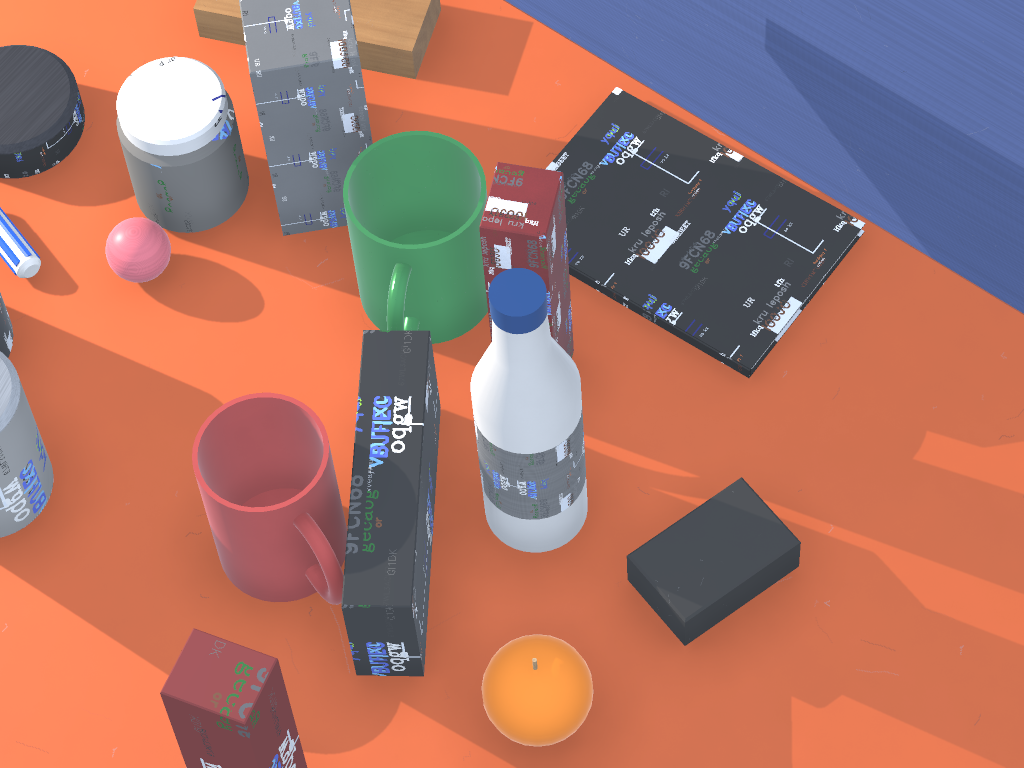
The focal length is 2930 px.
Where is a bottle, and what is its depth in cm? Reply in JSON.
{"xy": [528, 422], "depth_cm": 156.7}
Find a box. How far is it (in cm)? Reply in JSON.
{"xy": [307, 104], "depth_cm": 170.3}
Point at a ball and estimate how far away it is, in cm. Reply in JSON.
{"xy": [138, 249], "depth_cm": 176.9}
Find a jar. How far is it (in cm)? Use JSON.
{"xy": [182, 144], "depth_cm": 173.7}
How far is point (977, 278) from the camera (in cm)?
230.5
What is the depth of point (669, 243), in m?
1.784
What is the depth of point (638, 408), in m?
1.736
